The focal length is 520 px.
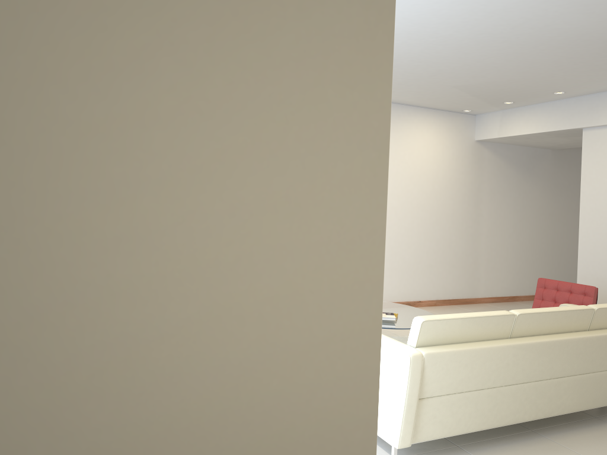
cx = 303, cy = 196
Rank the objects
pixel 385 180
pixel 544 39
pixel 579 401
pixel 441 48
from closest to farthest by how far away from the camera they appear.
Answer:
pixel 385 180 < pixel 579 401 < pixel 544 39 < pixel 441 48

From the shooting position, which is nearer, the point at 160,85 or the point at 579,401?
the point at 160,85

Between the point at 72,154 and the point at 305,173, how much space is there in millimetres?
410

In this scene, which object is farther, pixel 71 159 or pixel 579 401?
pixel 579 401

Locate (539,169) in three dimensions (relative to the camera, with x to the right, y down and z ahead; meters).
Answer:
(4.29, -0.49, 9.54)

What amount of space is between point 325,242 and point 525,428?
3.60 meters

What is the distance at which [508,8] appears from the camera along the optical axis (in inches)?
164

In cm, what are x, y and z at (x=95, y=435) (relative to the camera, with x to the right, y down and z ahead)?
(-34, 39, 85)

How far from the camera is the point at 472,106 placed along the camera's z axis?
8145mm

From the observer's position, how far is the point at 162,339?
89 cm

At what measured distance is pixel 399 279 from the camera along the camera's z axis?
8.21m

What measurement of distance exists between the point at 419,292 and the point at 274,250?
25.5 feet

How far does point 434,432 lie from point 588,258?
4.86m

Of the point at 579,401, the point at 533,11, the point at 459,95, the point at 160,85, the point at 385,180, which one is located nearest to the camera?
the point at 160,85

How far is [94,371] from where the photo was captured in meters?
0.85

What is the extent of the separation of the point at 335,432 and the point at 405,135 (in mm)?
7494

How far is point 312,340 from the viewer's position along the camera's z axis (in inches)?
40.0

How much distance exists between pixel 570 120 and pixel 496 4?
3847 mm

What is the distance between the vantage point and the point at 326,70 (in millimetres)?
1026

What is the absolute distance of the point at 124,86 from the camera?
34.0 inches

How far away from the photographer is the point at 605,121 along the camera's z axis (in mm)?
6780

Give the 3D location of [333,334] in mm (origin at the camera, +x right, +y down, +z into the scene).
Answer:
(59, 272, 1036)

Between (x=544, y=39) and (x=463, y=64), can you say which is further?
(x=463, y=64)
